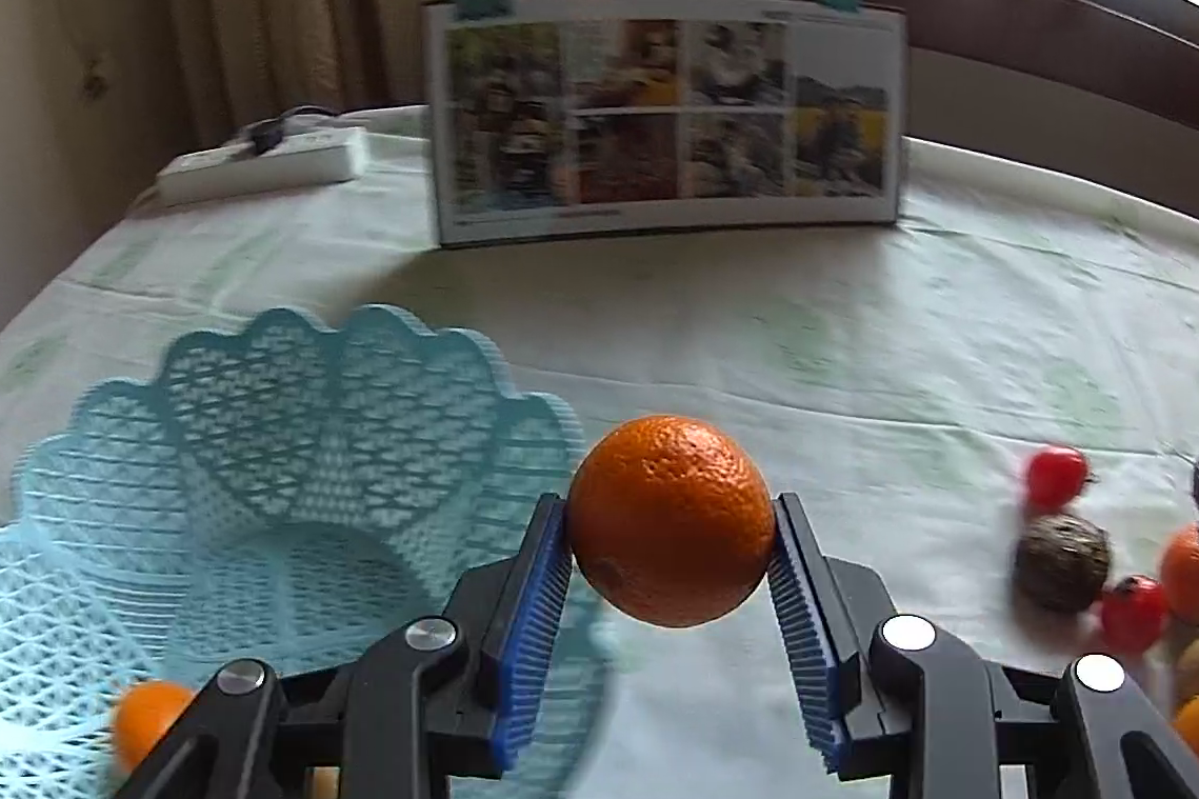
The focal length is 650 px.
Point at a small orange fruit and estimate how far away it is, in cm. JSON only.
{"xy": [667, 518], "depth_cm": 10.3}
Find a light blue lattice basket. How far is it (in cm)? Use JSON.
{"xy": [299, 490], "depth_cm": 20.8}
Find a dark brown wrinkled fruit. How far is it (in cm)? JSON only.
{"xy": [1059, 552], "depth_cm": 18.6}
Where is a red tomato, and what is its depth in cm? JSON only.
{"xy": [1135, 608], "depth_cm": 16.3}
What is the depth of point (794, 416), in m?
0.264
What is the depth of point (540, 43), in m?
0.326
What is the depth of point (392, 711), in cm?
6.0
